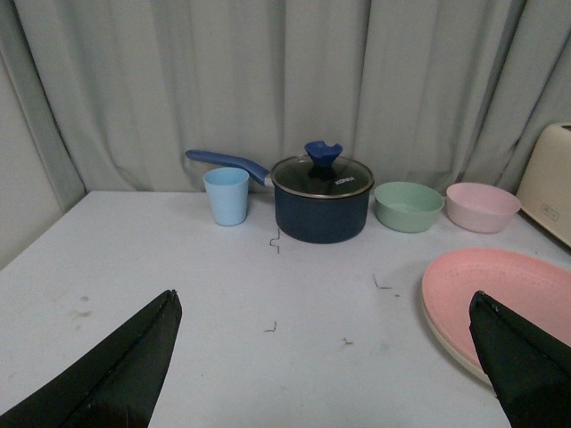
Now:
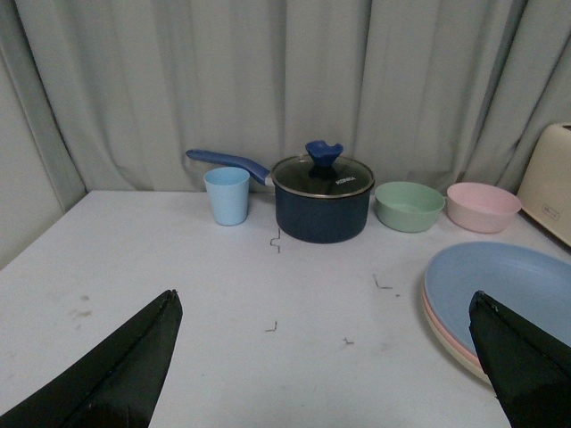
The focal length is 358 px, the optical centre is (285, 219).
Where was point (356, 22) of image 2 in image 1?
[355, 23]
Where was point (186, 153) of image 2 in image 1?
[186, 154]
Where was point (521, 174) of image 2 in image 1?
[520, 174]
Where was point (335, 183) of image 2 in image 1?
[335, 183]
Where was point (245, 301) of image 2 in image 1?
[245, 302]
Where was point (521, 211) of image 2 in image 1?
[520, 211]
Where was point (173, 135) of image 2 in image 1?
[172, 136]
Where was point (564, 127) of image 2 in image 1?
[563, 127]
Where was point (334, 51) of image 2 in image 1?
[333, 51]
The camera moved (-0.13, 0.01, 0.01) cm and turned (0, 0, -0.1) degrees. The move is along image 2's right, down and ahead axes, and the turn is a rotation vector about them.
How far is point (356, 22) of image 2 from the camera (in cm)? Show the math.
Match in image 1: (355, 23)
Lens distortion: small
With the camera's turn undone = (355, 23) rotated by (0, 0, 0.1) degrees = (355, 23)
Disparity in x = 355 - 356 = -1 px, too small to triangulate
Estimated depth: about 52.2 cm
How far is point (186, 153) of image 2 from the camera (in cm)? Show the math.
Match in image 1: (186, 154)
Lens distortion: small
With the camera's turn undone = (186, 154) rotated by (0, 0, 0.1) degrees = (186, 154)
Disparity in y = 154 - 153 = 1 px, too small to triangulate
Estimated depth: about 64.9 cm
